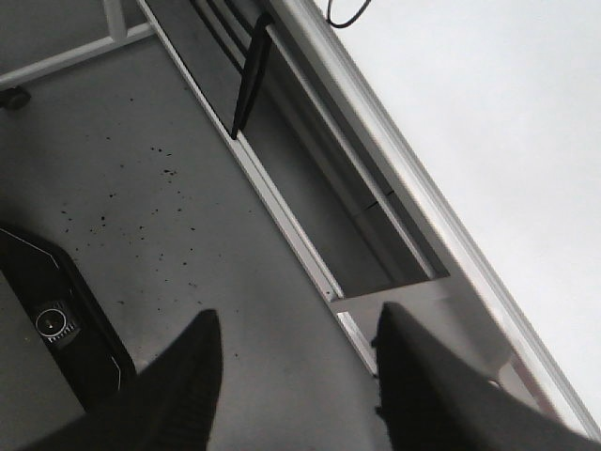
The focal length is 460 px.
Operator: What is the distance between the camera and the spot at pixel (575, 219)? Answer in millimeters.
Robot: Around 270 millimeters
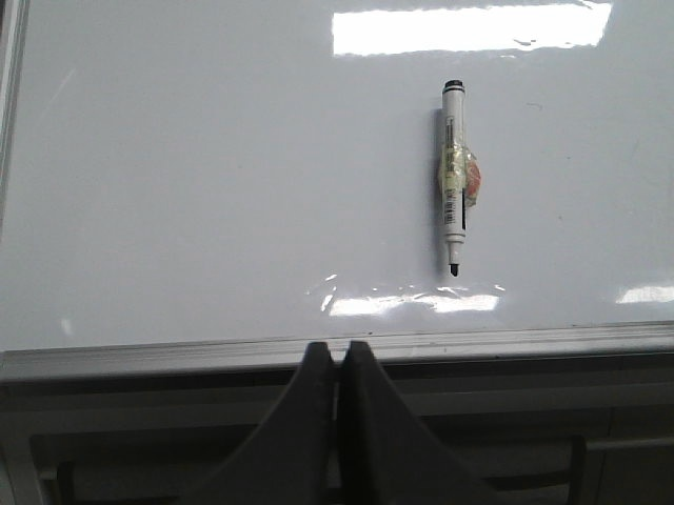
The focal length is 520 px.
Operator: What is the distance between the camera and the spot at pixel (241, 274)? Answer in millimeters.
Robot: Around 346 millimeters
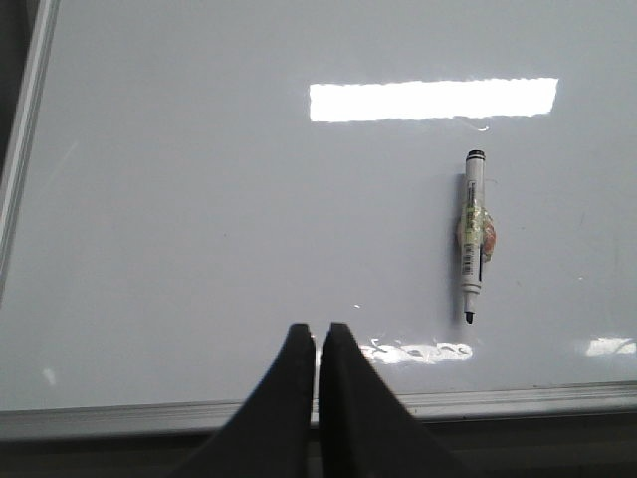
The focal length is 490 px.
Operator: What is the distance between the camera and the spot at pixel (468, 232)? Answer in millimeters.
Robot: Around 369 millimeters
